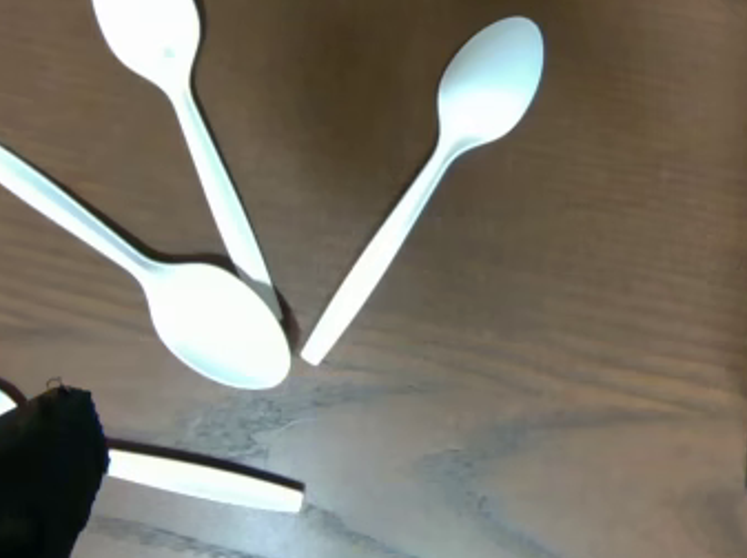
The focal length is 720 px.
Starting at the middle of the photo, does the path to the white handle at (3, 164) head away from or towards the left border?
1: away from 2: towards
Answer:
2
Moving sideways, through which edge could the white handle leave the frame after the shorter trip: right or left?
1: left 2: right
Answer:
1
